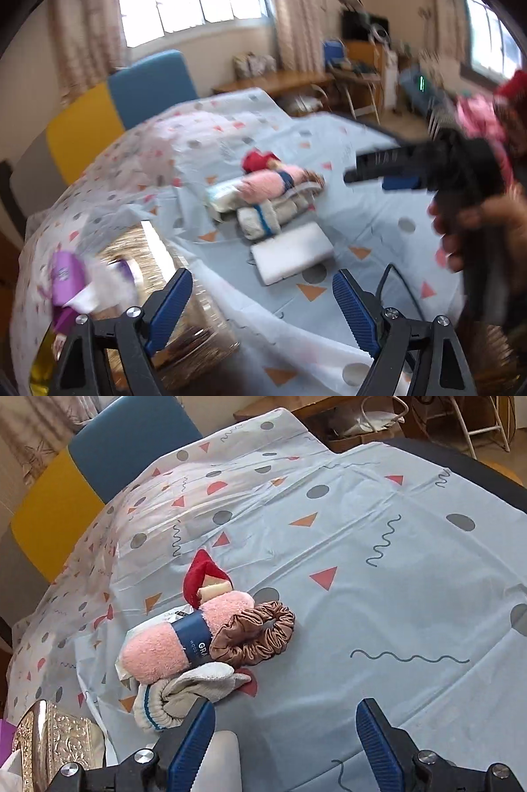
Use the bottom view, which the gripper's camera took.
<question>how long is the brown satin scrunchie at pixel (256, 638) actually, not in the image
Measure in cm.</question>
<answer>approximately 7.7 centimetres</answer>
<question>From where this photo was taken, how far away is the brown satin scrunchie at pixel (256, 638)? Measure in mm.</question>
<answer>approximately 224 millimetres</answer>
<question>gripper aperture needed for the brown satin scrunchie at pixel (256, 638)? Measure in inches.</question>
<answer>approximately 1.8 inches</answer>
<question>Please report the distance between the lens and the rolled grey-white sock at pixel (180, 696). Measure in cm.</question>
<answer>approximately 19.9 centimetres</answer>
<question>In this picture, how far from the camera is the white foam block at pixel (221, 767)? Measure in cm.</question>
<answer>approximately 17.8 centimetres</answer>
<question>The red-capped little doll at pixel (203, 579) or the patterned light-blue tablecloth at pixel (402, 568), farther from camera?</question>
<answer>the red-capped little doll</answer>
